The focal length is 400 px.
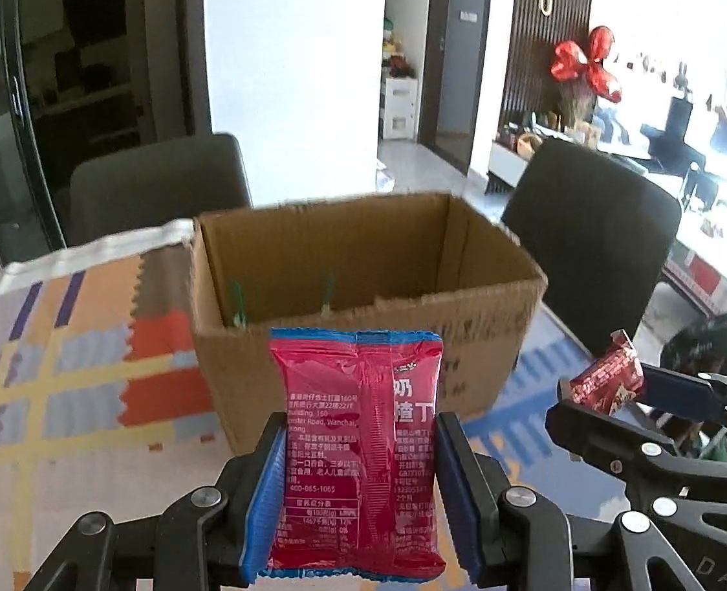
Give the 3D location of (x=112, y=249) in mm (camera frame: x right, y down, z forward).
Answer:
(-410, -81, 555)

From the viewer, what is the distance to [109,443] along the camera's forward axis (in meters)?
0.292

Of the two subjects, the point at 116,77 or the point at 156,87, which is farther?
the point at 116,77

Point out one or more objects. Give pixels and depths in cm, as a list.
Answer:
- patterned tabletop (44, 400): 31.7 cm

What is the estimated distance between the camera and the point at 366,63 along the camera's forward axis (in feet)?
4.054

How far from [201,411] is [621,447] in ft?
1.086

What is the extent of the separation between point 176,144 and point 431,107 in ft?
10.458

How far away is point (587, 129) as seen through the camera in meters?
2.232

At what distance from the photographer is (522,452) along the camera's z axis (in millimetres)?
309

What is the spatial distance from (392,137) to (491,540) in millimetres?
3816

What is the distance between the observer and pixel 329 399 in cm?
11.1

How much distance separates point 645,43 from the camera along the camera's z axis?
6.632ft

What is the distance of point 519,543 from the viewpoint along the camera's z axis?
63 mm

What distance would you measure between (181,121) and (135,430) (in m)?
1.319

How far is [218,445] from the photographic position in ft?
1.001

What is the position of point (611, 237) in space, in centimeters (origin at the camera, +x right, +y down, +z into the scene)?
(47.9, -11.9, 65.8)

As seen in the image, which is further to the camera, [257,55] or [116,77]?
[116,77]

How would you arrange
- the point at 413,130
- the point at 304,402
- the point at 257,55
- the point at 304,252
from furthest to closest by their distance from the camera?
the point at 413,130 > the point at 257,55 > the point at 304,252 > the point at 304,402
